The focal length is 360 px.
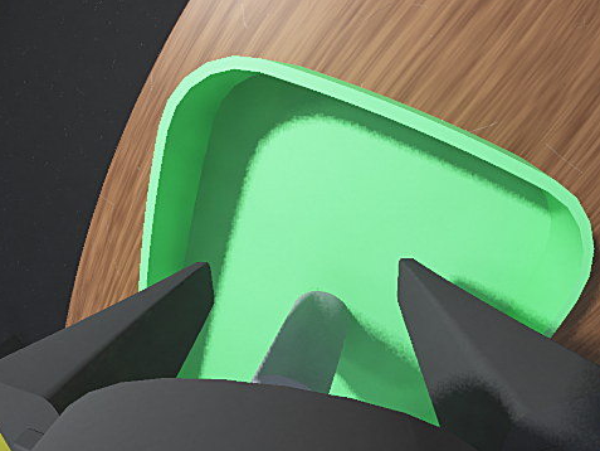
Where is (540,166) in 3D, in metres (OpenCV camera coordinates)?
(0.111, -0.026, 0.141)

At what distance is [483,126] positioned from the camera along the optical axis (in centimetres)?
14.3

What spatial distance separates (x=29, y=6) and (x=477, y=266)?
1.690 m

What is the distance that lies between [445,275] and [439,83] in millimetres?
92

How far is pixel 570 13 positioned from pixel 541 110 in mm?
50

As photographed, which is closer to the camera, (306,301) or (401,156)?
(401,156)

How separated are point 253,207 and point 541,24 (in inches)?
6.60

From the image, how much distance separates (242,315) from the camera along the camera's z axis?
0.712 ft

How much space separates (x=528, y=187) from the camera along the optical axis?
0.470 ft

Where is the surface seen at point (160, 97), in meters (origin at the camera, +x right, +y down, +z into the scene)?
(-0.079, -0.070, 0.184)

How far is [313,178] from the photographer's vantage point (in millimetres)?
172

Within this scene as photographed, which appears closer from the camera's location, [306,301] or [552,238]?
[552,238]

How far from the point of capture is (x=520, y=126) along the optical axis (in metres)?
0.138

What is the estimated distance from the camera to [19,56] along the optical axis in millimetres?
1076

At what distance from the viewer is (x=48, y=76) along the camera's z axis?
1060mm

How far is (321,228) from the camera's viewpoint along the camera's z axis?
181 millimetres
